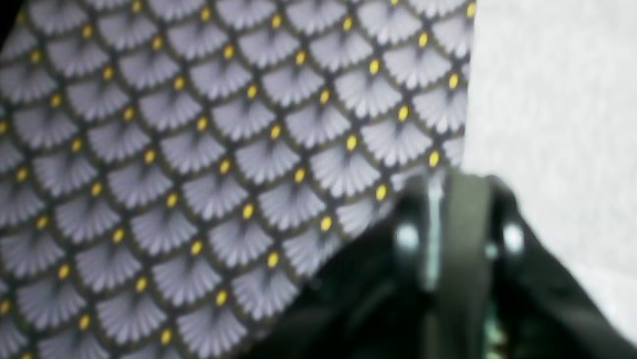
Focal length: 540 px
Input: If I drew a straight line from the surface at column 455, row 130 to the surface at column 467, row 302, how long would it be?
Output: 15.5cm
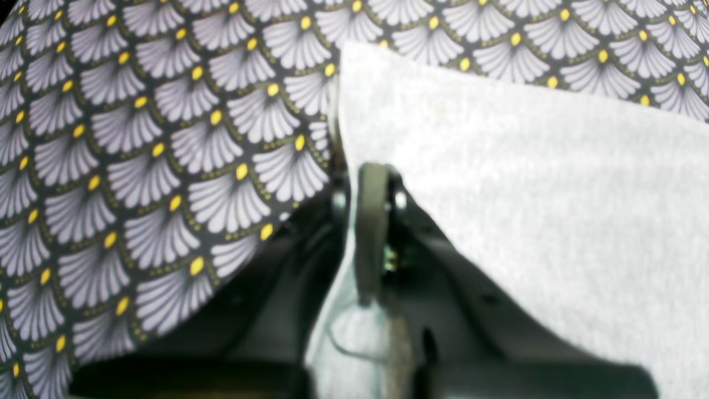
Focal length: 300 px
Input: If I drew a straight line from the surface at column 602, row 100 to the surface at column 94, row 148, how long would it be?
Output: 21.5cm
